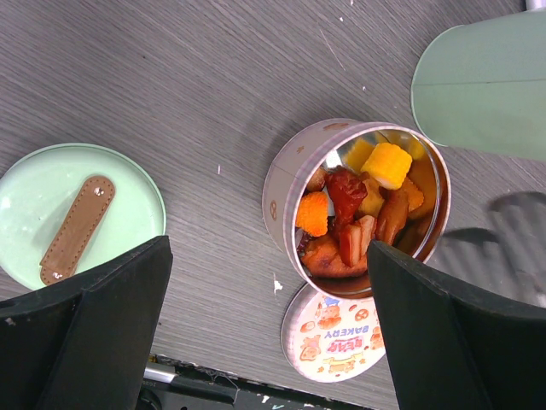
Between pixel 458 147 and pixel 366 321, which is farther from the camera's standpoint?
pixel 366 321

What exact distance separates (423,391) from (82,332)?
3.63 inches

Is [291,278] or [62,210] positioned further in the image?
[291,278]

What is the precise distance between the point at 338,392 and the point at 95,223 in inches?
12.62

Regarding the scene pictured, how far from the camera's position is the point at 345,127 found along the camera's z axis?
0.227m

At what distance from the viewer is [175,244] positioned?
265 mm

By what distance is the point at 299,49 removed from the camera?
251mm

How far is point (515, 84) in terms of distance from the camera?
0.213 meters

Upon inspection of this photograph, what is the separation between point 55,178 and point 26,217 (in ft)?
0.100

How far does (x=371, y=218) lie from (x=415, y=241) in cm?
4.3

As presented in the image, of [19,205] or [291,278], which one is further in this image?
[291,278]

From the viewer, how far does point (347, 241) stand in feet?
0.862

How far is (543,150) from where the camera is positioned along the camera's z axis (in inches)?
8.67

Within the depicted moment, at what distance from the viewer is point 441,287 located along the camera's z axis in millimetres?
90

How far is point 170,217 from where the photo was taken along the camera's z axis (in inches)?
10.12

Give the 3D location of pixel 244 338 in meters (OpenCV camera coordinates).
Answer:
(-0.027, 0.124, 0.313)

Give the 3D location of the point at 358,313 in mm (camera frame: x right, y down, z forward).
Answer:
(85, 107, 331)

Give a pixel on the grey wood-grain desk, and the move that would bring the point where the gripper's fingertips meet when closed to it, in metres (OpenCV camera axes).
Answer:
(171, 85), offset (-0.069, -0.101, 0.081)

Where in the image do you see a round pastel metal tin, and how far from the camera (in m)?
[286, 171], 0.240 m
